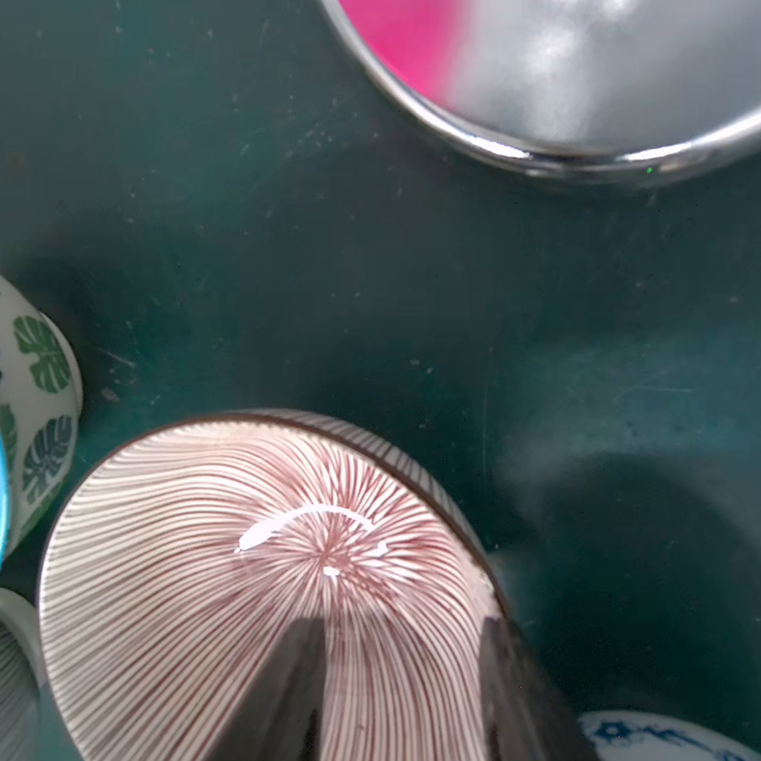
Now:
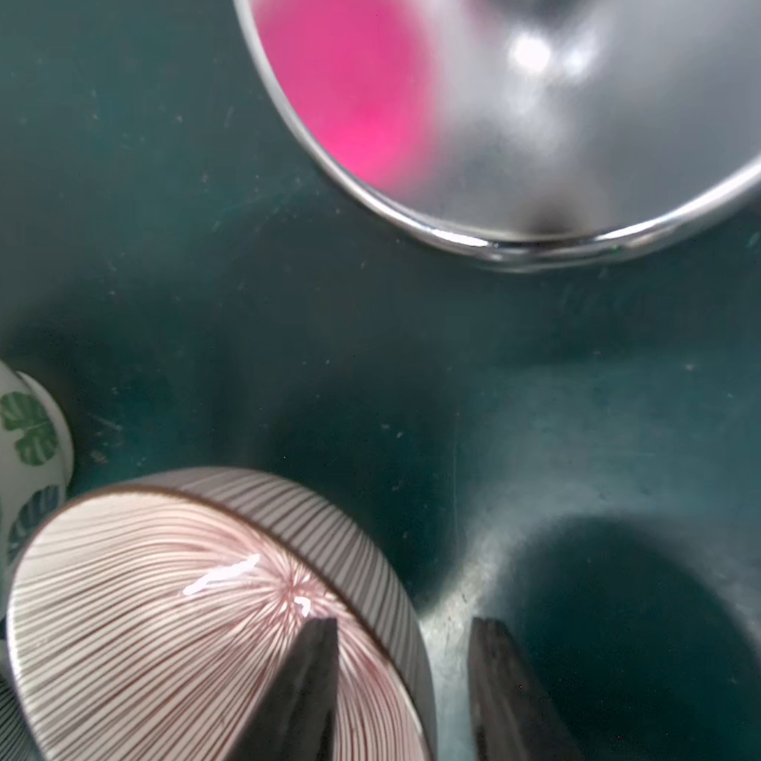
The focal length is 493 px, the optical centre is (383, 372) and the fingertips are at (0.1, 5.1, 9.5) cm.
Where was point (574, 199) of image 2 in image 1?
[620, 112]
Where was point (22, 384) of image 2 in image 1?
[34, 310]
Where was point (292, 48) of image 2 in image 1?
out of view
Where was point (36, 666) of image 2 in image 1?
[66, 611]
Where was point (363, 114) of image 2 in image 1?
[409, 19]
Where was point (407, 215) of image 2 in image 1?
[450, 122]
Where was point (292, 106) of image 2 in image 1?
[340, 3]
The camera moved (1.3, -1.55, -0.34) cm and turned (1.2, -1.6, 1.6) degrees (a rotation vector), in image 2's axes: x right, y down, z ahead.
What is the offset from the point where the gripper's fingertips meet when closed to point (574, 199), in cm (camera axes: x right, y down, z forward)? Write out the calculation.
Match in image 1: (620, 112)
Lens distortion: small
Corrected for the turn = (620, 112) rotated by (-1.2, 1.6, -1.6) degrees = (627, 115)
Shift in y = 115 - 199 = -84 px
Pixels from centre = 115 - 372 = -257 px
Depth = (focal length * move down - pixels from centre * move ahead) / shift = (493 * (-1.55) - (-257) * (-0.34)) / (-84) = (-764.15 - 87.38) / (-84) = -851.53 / (-84) = 10.1 cm
Right of the camera ≈ 3.9 cm
Down from the camera ≈ -3.3 cm
From the fingertips = (right, down, depth) - fingertips = (3.9, -3.3, 10.1) - (0.1, 5.1, 9.5) = (3.8, -8.4, 0.6) cm
Between the fingers? no
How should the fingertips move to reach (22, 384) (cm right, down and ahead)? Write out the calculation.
Match in image 1: (34, 310)
Lens distortion: small, but non-square pixels can throw off triangulation
Depth by eye ≈ 16.4 cm
Right of the camera = (x - centre x) * depth / focal length = (22 - 383) * 16.4 / 493 = -12.0 cm
Down from the camera = (y - centre y) * depth / focal length = (384 - 372) * 16.4 / 493 = 0.4 cm
From the fingertips = (right, down, depth) - fingertips = (-12.0, 0.4, 16.4) - (0.1, 5.1, 9.5) = (-12.1, -4.7, 6.9) cm
Between the fingers? no
